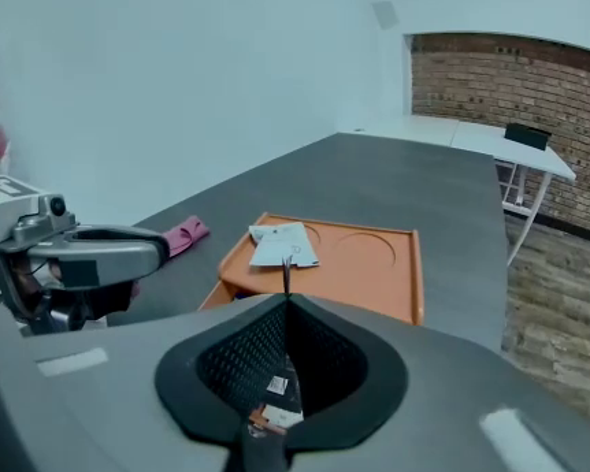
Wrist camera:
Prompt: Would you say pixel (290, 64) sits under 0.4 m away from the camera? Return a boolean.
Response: False

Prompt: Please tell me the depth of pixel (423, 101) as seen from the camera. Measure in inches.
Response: 48.6 in, roughly.

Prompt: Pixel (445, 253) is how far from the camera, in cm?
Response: Around 31.4 cm.

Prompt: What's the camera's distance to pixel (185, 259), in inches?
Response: Estimated at 15.4 in.

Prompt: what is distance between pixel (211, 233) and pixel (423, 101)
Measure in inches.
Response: Looks like 68.7 in.

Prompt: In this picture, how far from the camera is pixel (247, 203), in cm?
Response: Maybe 53.7 cm.

